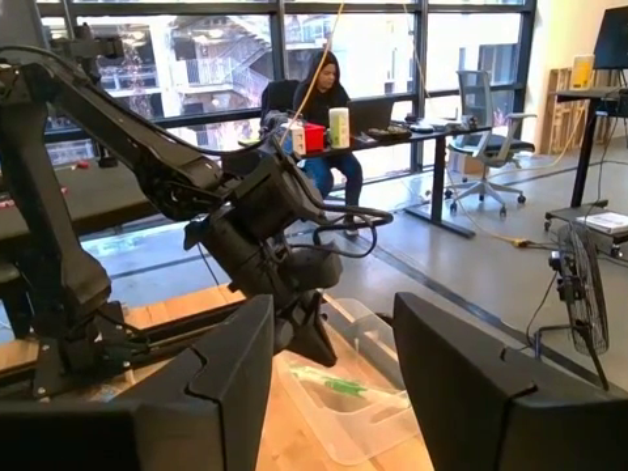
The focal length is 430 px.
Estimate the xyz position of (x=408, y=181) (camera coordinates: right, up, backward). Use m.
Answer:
(0.959, 0.553, -4.332)

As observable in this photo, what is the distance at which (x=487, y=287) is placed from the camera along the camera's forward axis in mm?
2486

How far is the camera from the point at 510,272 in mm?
2632

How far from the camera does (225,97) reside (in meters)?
3.56

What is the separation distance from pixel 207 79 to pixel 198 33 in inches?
13.79

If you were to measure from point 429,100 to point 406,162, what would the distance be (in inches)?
29.34

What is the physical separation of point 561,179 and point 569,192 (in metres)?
0.46

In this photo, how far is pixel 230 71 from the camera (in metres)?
3.52

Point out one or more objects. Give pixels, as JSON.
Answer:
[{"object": "person", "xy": [325, 110]}]

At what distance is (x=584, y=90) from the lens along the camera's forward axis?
264.8 cm

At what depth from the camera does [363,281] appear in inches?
103.70

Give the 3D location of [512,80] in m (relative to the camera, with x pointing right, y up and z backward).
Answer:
(2.280, 1.790, -4.918)

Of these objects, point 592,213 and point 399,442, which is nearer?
point 399,442

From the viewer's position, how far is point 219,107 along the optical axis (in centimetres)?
356.8

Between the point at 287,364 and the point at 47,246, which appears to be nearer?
the point at 47,246

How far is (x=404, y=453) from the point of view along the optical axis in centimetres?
46.2

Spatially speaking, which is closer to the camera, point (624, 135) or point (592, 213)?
point (592, 213)

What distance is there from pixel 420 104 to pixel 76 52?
3.78 metres
